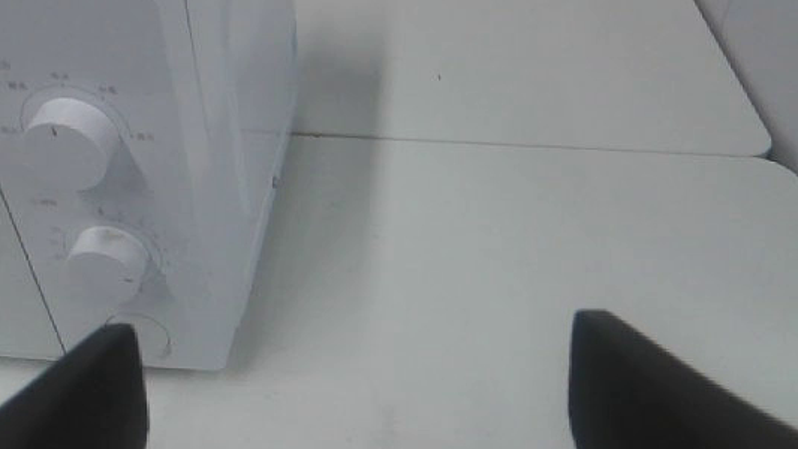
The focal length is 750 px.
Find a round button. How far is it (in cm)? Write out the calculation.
Pixel: (71, 136)
Edges: (29, 123), (108, 162)
Apparent span = √((108 - 29)² + (162 - 123)²) = 88 px
True span ≈ 3.3 cm
Depth = focal length · true span / apparent span = 750 · 3.3 / 88 = 28.1 cm
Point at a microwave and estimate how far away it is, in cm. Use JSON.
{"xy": [81, 24], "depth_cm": 26.9}
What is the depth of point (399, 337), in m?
0.445
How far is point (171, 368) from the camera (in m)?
0.421
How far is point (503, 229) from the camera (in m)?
0.513
